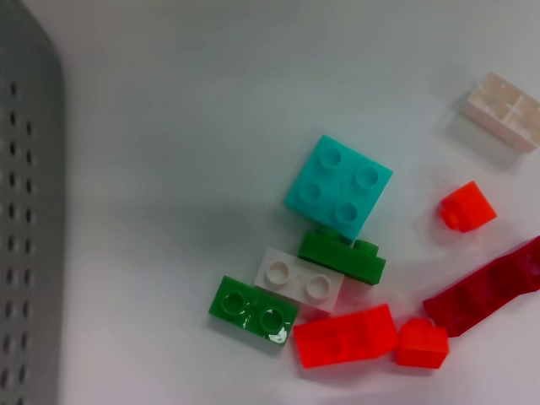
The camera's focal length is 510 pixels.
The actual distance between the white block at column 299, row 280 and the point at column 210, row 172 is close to 56 millimetres.
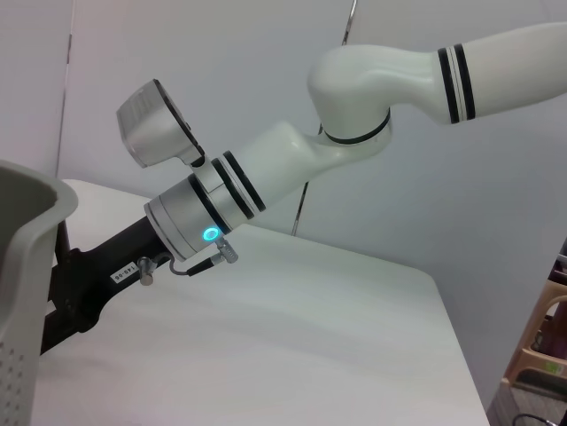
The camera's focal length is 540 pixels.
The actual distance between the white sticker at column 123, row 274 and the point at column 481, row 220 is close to 563 millimetres.
